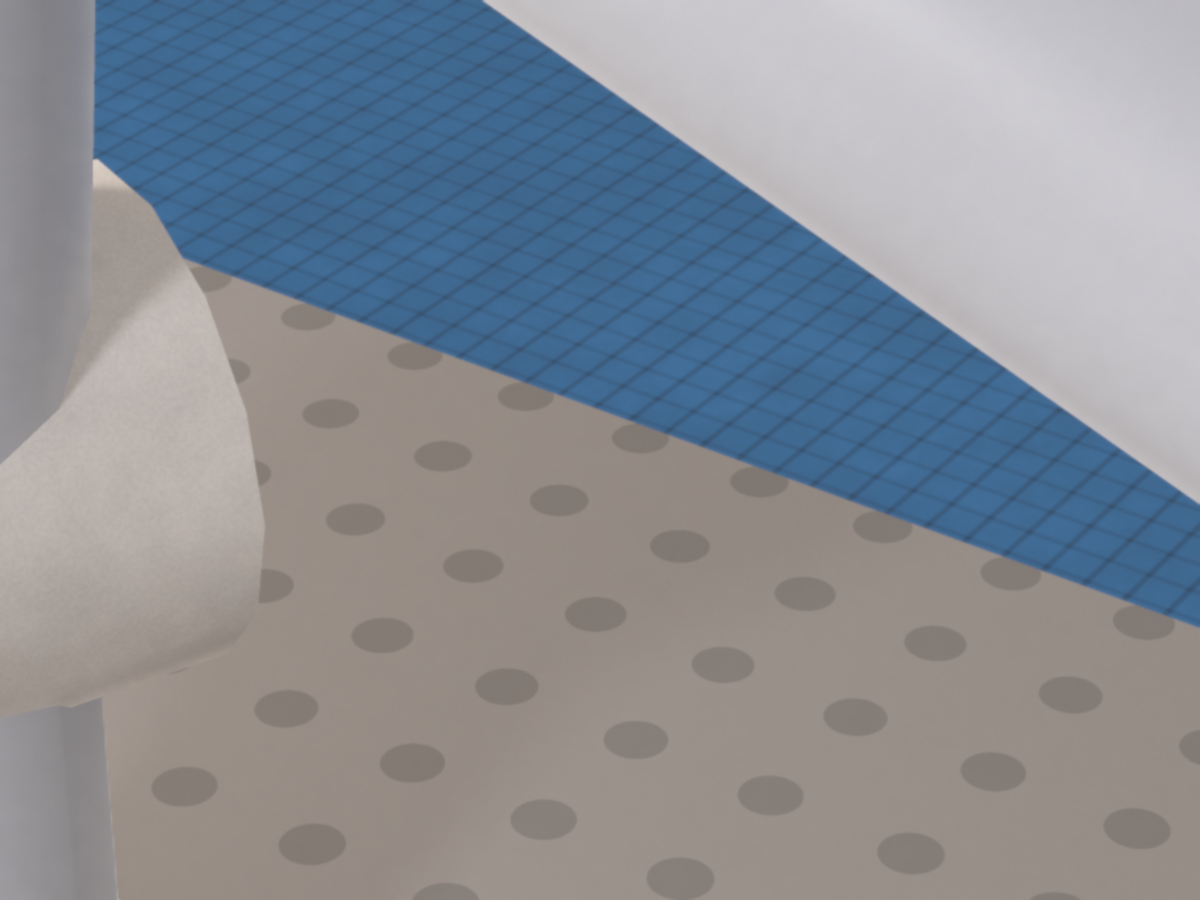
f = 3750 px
The surface at (1129,124) appears at a camera distance of 0.493 m.
Taking depth into account, the surface at (1013,288) and the surface at (1073,823) are 0.424 m apart.
The distance from the camera to the surface at (794,163) comes out to 0.516 m.
